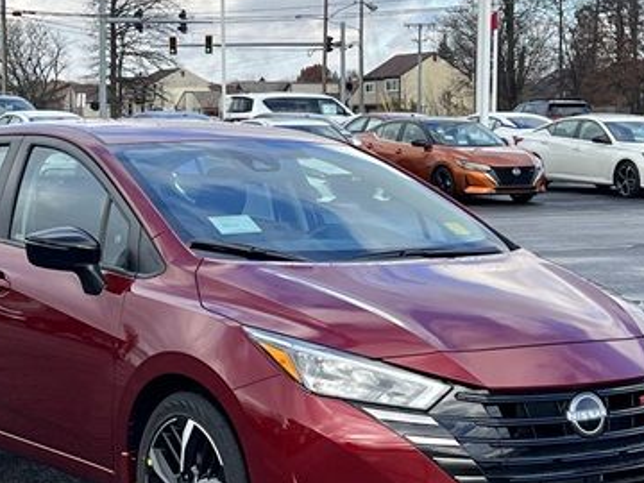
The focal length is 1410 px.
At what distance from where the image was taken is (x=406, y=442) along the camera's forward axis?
13.7 ft

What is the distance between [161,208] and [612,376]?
174 centimetres

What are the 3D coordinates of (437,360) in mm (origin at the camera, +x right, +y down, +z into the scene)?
(347, 359, 4269)

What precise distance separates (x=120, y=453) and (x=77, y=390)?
327 millimetres

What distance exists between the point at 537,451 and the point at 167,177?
6.18 ft

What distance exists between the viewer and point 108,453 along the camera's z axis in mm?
4947

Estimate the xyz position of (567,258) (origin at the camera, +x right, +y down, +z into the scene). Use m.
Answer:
(2.81, 0.20, 16.35)

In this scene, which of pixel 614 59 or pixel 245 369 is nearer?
pixel 245 369

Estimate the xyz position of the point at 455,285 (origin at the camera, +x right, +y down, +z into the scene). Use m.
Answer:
(0.45, 0.15, 4.82)

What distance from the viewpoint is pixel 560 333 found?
14.9 ft

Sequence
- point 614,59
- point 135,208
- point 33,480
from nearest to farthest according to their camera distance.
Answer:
point 135,208
point 33,480
point 614,59

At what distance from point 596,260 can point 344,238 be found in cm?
1129

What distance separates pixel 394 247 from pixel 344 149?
1.05 m

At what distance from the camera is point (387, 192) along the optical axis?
233 inches

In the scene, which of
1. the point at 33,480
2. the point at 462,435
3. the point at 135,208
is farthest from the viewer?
the point at 33,480

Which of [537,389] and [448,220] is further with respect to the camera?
[448,220]

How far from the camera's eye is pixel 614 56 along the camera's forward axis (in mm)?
78583

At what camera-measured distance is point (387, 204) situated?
5784 mm

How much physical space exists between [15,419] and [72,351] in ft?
1.76

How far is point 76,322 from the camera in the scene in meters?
5.07

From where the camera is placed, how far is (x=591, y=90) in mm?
79305

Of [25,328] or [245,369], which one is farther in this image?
[25,328]

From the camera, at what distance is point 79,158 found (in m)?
5.56
